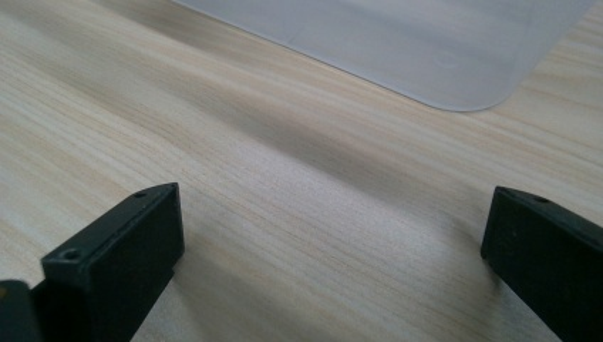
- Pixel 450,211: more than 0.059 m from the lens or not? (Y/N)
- Y
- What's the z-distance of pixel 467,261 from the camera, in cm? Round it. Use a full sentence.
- The depth of pixel 467,261 is 9 cm.
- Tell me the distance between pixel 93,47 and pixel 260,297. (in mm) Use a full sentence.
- The distance of pixel 93,47 from pixel 260,297 is about 131 mm.
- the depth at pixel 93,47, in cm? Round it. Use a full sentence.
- In camera coordinates, pixel 93,47 has a depth of 14 cm.
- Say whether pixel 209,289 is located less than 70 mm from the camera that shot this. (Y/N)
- N
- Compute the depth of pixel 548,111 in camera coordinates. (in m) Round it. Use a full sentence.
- From the viewpoint of this photo, pixel 548,111 is 0.12 m away.
